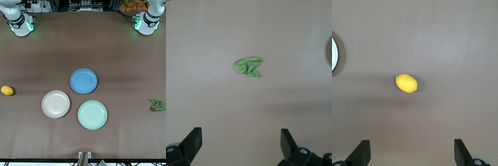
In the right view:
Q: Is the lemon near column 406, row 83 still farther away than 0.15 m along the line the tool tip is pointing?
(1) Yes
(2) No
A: (1) Yes
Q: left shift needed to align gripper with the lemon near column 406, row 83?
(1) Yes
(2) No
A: (1) Yes
